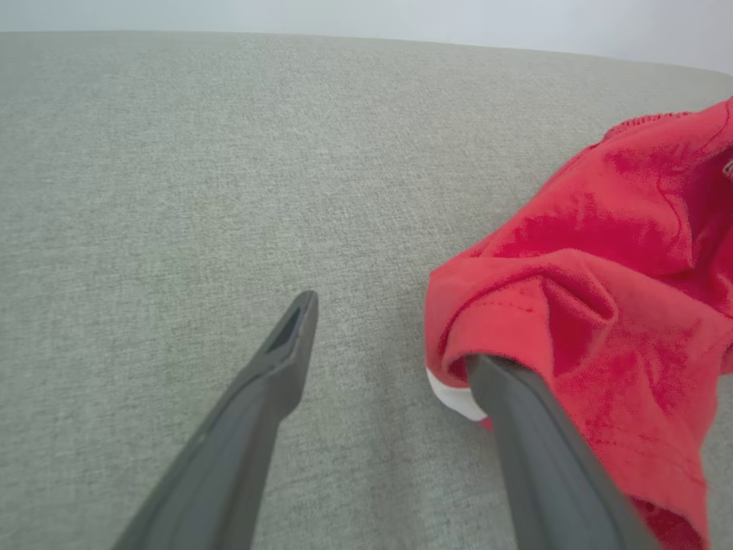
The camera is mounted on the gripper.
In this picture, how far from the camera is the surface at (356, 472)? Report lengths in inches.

4.8 inches

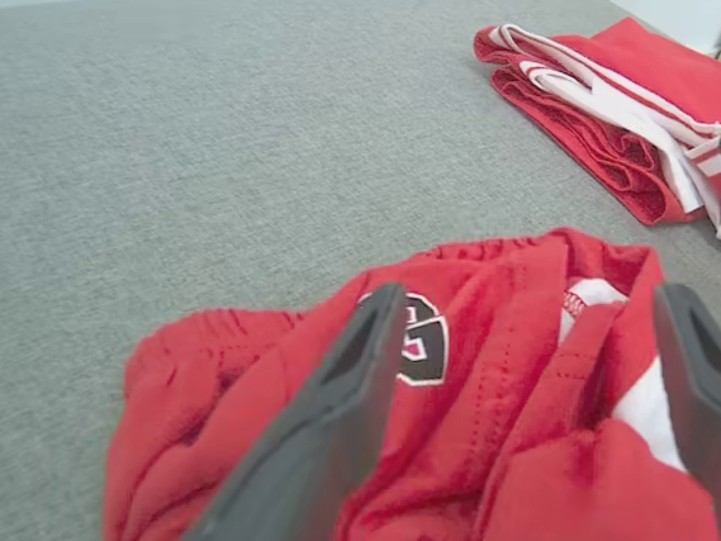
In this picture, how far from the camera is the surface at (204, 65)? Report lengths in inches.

12.4 inches

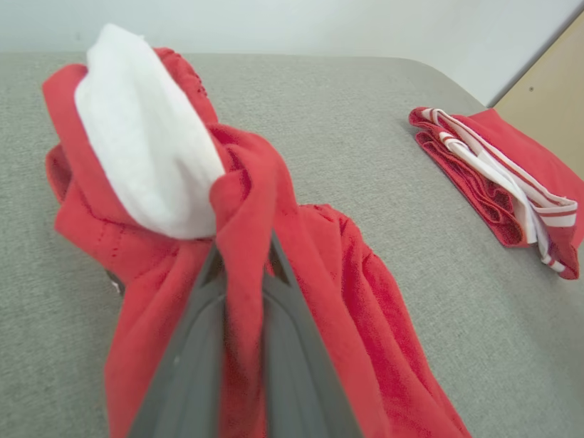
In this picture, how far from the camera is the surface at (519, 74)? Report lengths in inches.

51.4 inches

